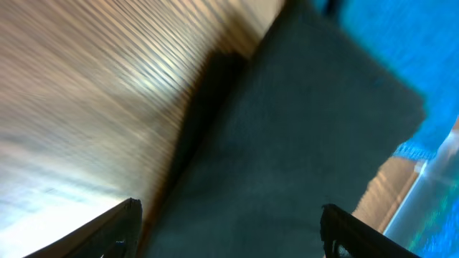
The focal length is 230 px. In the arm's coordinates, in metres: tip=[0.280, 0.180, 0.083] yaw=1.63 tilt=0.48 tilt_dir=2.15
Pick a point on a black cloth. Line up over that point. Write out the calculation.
Black cloth: at (319, 115)
Going straight down, the gripper lands at: (199, 174)
Offset right in the picture ≈ 0.067 m
Offset up in the picture ≈ 0.033 m
Picture right, in the arm's axes = (cos(yaw), sin(yaw)) = (cos(1.63), sin(1.63)) = (-0.059, 0.998)
Picture up, in the arm's axes = (-sin(yaw), cos(yaw)) = (-0.998, -0.059)
Move = offset right × picture right + offset up × picture up = 0.067 × (-0.059, 0.998) + 0.033 × (-0.998, -0.059) = (-0.037, 0.065) m
Target = tip + move = (0.280, 0.180) + (-0.037, 0.065) = (0.243, 0.245) m
Length of the move = √((-0.037)² + 0.065²) = 0.075 m
Already lined up (within 0.02 m)? 0.075 ≥ 0.02, so no
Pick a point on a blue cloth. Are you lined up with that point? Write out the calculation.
Blue cloth: at (405, 29)
Going straight down, the gripper lands at: (199, 174)
Offset right in the picture ≈ 0.168 m
Offset up in the picture ≈ 0.091 m
Picture right, in the arm's axes = (cos(yaw), sin(yaw)) = (cos(1.63), sin(1.63)) = (-0.059, 0.998)
Picture up, in the arm's axes = (-sin(yaw), cos(yaw)) = (-0.998, -0.059)
Move = offset right × picture right + offset up × picture up = 0.168 × (-0.059, 0.998) + 0.091 × (-0.998, -0.059) = (-0.101, 0.162) m
Target = tip + move = (0.280, 0.180) + (-0.101, 0.162) = (0.179, 0.342) m
Length of the move = √((-0.101)² + 0.162²) = 0.191 m
Lined up (within 0.02 m)? 0.191 ≥ 0.02, so no
